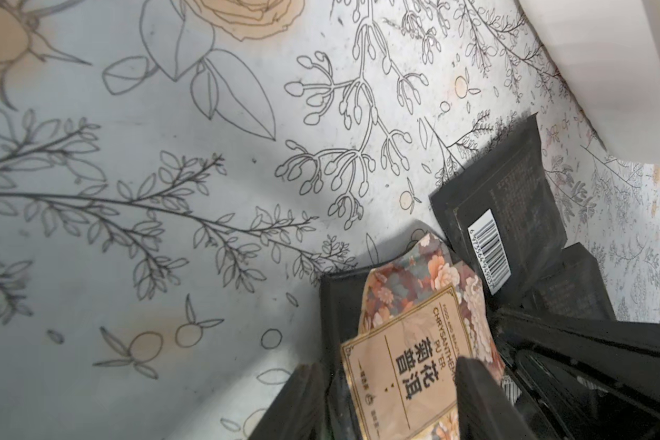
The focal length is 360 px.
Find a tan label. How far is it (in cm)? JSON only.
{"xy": [401, 360], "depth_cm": 11.9}
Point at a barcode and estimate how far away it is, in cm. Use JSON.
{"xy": [485, 234], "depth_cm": 16.3}
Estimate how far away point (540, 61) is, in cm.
20.2
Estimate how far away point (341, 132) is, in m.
0.116
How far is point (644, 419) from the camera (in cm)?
13.4
